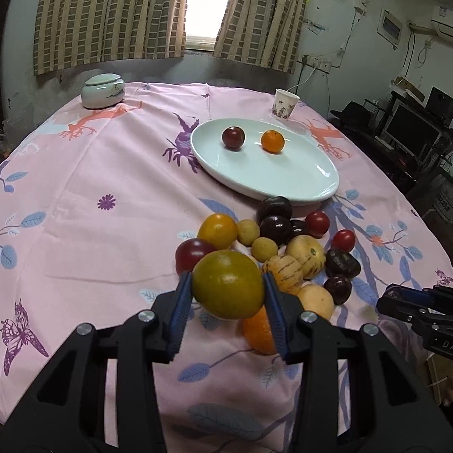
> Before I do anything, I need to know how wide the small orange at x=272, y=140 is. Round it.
Approximately 2 in.
